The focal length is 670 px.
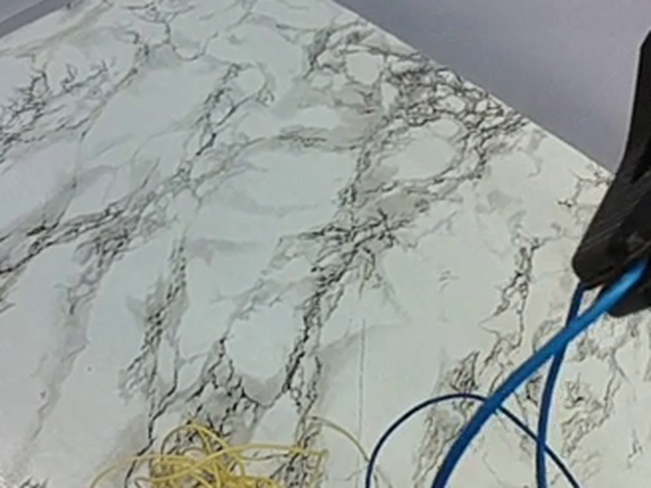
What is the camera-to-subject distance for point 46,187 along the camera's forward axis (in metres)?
0.47

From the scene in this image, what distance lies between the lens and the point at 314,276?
0.48 metres

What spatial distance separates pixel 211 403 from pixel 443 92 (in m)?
0.41

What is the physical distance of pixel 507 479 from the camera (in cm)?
42.1

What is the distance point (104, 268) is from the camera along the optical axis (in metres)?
0.44

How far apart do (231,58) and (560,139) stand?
0.35m

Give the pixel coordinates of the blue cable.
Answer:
(467, 435)

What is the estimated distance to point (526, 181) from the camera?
0.61 meters

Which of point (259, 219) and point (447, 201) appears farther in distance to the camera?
point (447, 201)

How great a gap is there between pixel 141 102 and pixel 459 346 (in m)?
0.32

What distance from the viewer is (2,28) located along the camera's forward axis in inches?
21.74

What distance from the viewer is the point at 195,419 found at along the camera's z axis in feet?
1.30

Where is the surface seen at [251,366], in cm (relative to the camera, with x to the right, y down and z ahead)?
(-4.9, 7.9, 42.9)

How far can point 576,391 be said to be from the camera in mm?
477

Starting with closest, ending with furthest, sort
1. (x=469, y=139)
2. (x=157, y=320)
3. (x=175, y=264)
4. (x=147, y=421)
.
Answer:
1. (x=147, y=421)
2. (x=157, y=320)
3. (x=175, y=264)
4. (x=469, y=139)

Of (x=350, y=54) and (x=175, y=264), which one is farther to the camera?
(x=350, y=54)

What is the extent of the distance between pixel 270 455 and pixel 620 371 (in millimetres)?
289

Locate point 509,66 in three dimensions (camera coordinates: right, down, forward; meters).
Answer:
(0.203, -0.196, 0.704)
